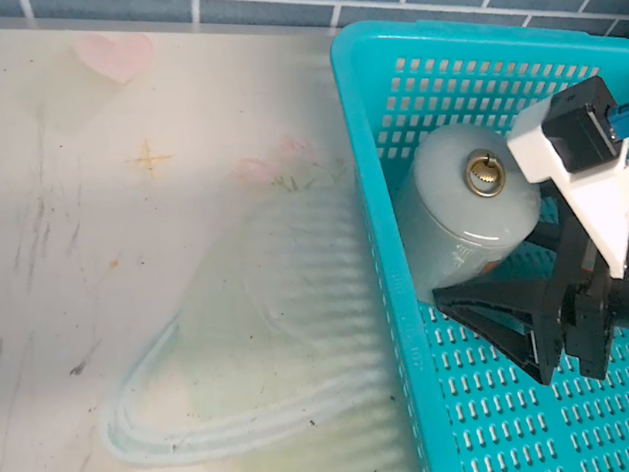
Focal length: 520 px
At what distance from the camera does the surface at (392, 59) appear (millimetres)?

approx. 317 millimetres

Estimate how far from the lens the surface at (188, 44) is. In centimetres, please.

approx. 42.1 centimetres

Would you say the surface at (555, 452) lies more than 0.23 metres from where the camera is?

yes

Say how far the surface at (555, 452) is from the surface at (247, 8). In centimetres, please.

approx. 40.2 centimetres

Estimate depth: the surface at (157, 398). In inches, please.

approx. 11.9 inches

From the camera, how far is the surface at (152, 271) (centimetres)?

approx. 33.5 centimetres

